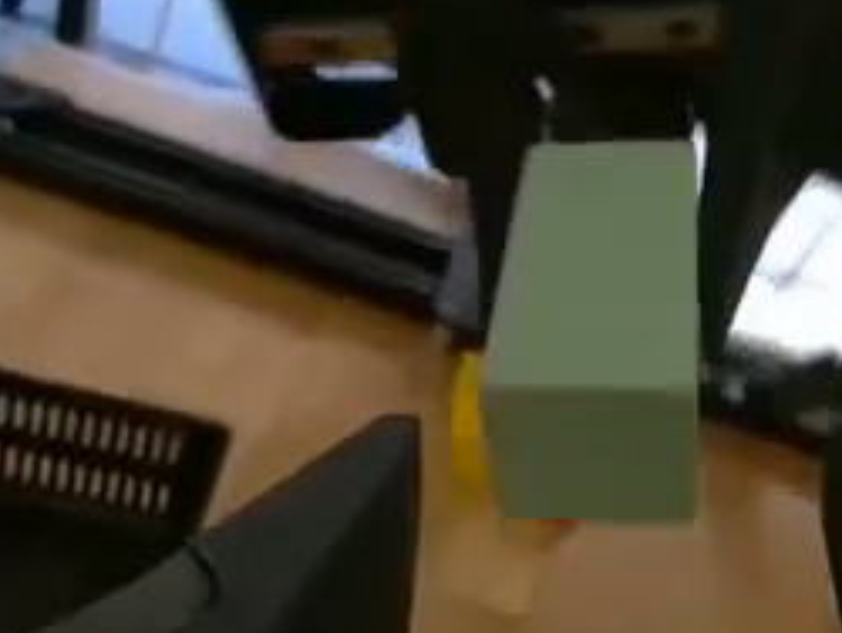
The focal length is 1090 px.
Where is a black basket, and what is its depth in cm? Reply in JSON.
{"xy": [28, 500], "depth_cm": 45.2}
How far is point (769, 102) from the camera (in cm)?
22.1
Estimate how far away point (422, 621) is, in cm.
46.8
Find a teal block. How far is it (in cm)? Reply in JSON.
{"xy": [591, 361], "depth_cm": 13.4}
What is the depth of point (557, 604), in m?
0.500
